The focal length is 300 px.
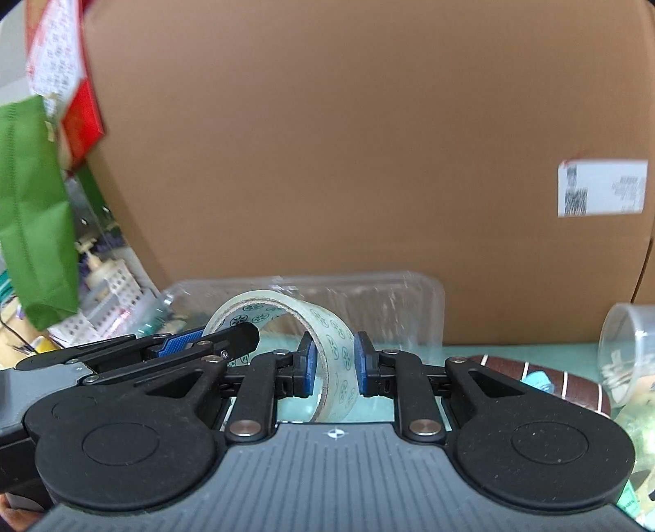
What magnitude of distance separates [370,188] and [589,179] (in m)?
0.16

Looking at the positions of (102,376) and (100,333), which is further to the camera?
(100,333)

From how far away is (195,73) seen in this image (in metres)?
0.20

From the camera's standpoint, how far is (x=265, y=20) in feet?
0.53

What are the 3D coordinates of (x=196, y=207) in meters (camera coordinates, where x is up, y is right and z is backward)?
(0.063, -0.153, -0.307)

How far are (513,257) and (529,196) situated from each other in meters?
0.05

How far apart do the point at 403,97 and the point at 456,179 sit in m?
0.07

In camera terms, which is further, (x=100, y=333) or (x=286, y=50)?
(x=100, y=333)

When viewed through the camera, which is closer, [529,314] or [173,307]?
[529,314]

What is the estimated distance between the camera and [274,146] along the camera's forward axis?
22.7 cm

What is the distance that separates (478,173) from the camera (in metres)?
0.18

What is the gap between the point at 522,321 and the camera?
24.2 centimetres

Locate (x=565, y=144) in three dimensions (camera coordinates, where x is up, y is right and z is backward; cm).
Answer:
(7.8, 14.7, -14.5)

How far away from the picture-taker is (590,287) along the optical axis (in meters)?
0.19

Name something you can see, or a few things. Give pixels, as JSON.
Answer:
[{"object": "tipped clear cup", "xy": [626, 343]}, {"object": "green bag", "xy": [32, 213]}]

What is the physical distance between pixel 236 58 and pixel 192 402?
233mm

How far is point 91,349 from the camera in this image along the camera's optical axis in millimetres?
131

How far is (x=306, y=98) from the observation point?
0.19 metres
